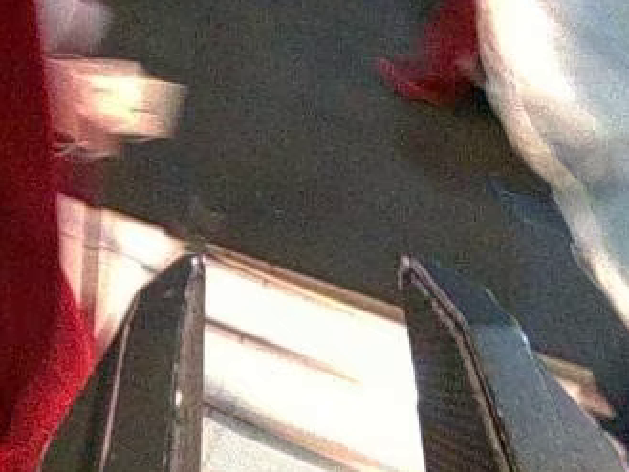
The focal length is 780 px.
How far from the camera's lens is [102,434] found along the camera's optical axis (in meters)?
0.08

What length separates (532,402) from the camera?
0.08 metres

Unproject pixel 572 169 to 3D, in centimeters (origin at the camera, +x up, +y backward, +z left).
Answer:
(4.6, -52.8, -17.1)

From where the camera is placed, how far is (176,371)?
8.4cm

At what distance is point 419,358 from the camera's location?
0.339 ft

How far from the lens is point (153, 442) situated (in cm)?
7.6

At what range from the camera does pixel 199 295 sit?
0.10 meters

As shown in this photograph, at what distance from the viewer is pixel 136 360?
8.4 cm

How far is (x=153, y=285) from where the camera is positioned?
0.315ft

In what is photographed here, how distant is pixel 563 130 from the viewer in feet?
1.68
